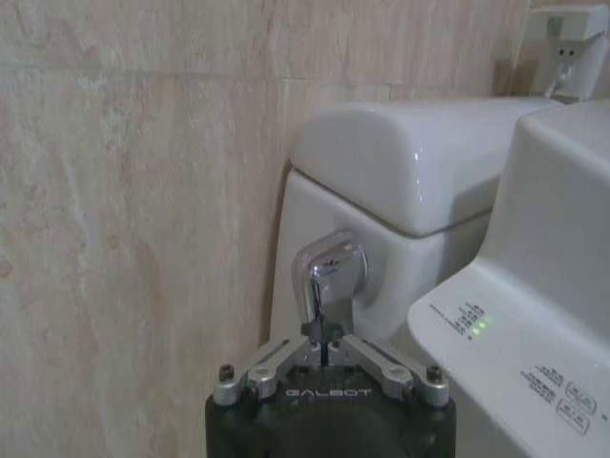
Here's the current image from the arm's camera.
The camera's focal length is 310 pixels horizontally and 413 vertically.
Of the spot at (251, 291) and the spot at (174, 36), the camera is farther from the spot at (251, 291).
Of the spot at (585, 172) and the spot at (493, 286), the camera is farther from the spot at (493, 286).
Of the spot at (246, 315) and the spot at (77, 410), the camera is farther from the spot at (246, 315).
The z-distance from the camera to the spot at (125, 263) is 0.278 meters.
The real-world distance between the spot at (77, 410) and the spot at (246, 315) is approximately 0.176 meters.
